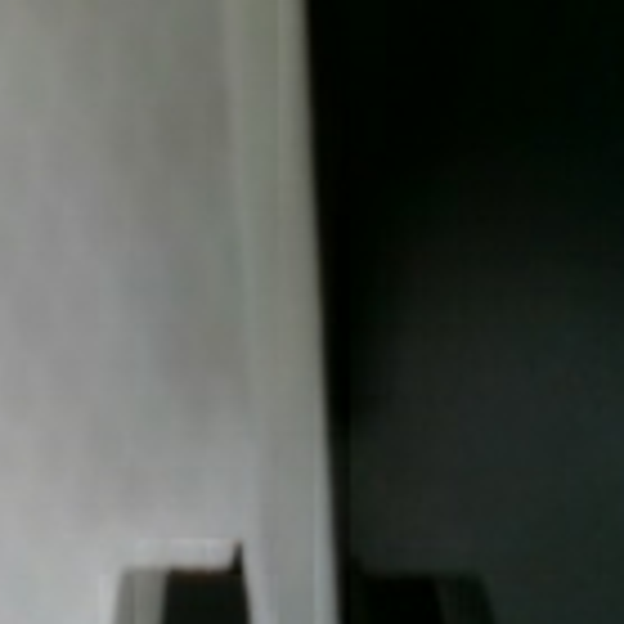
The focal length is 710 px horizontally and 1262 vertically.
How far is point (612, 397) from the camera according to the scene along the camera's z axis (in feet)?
0.35

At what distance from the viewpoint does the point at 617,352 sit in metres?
0.11

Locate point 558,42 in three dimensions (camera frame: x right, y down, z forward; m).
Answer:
(0.032, -0.020, 0.095)

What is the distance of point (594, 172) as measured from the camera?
0.10 m

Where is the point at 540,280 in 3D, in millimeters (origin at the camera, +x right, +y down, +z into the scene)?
(32, -3, 103)

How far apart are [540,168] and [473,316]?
0.048 ft

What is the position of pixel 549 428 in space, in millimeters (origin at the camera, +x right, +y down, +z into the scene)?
(34, 9, 108)

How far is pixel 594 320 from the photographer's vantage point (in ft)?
0.34

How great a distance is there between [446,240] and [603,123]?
0.072ft

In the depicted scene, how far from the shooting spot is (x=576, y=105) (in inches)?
3.83

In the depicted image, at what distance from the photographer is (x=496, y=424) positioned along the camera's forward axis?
0.351 feet

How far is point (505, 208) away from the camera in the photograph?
100 mm

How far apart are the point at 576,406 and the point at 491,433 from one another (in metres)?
0.01

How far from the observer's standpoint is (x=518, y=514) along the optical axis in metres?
0.11

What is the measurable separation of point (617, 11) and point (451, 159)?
2.3 centimetres

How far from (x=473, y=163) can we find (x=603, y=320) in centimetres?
2.3

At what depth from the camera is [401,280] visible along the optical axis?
102 millimetres
